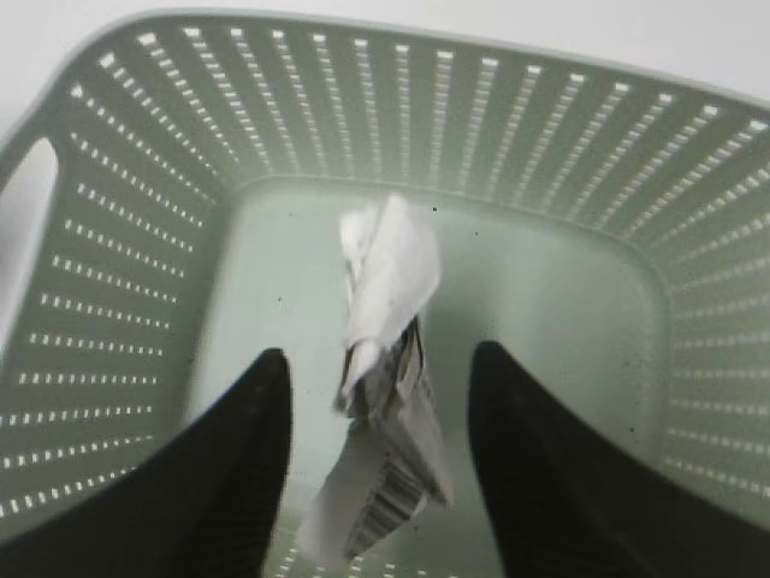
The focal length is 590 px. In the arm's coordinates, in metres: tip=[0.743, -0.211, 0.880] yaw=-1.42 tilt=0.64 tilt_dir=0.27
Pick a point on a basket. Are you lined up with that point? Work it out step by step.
Basket: at (481, 108)
Spot straight below the gripper: (400, 390)
Offset right in the image ≈ 0.027 m
Offset up in the image ≈ 0.076 m
Image right, in the arm's axes = (cos(yaw), sin(yaw)) = (cos(-1.42), sin(-1.42)) = (0.150, -0.989)
Image up, in the arm's axes = (-sin(yaw), cos(yaw)) = (0.989, 0.150)
Move = offset right * image right + offset up * image up = 0.027 * (0.150, -0.989) + 0.076 * (0.989, 0.150) = (0.079, -0.015) m
Target = tip + move = (0.743, -0.211) + (0.079, -0.015) = (0.822, -0.226) m
Length of the move = sqrt(0.079^2 + (-0.015)^2) = 0.080 m
Lined up (within 0.02 m)? 0.080 >= 0.02, so no
